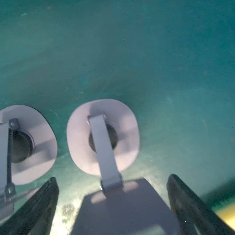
**How much does the wrist need to advance for the fingertips to be even with the empty stand at [82, 146]? In cm, please. Reply in plain English.**
It's 5.6 cm.

**How much do the fingers need to go left or right to get in line with the empty stand at [82, 146]? In cm, please. Reply in plain English.**
I'd say 3.1 cm to the left.

